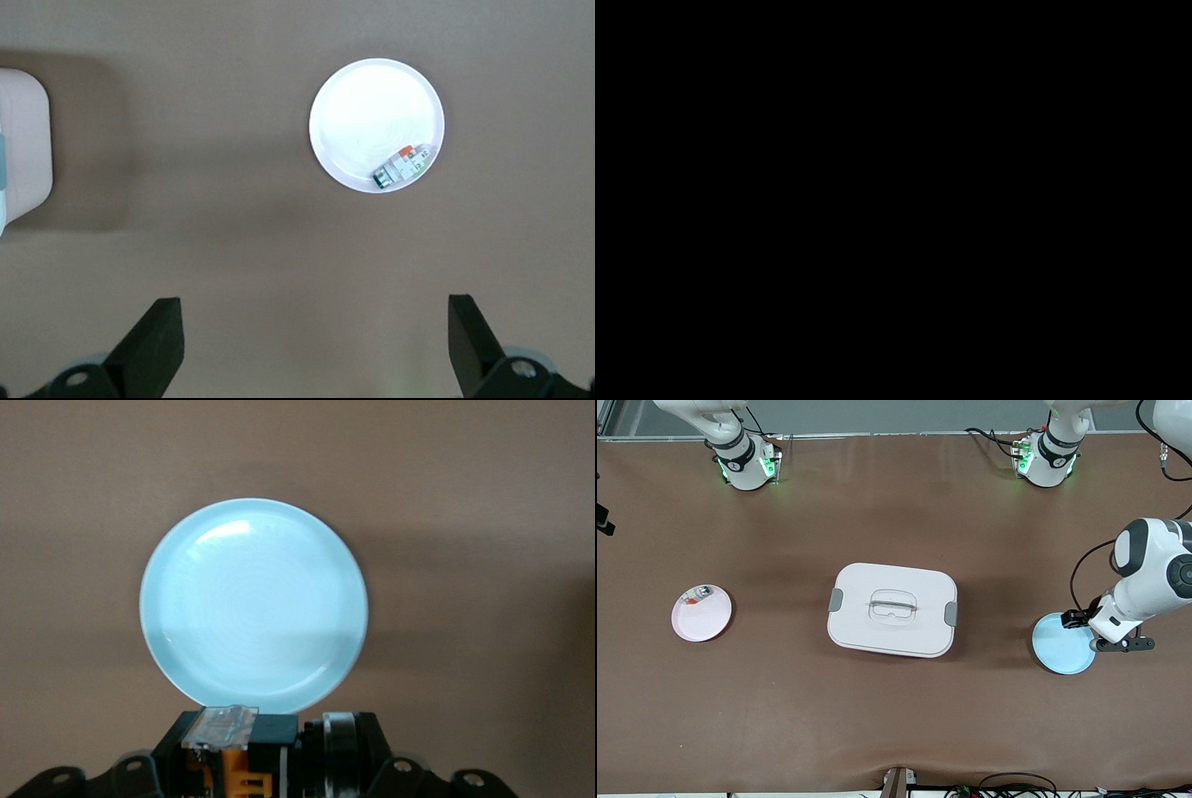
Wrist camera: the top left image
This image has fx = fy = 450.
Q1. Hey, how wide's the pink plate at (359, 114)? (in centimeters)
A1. 19 centimeters

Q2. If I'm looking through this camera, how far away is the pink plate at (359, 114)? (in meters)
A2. 0.63 meters

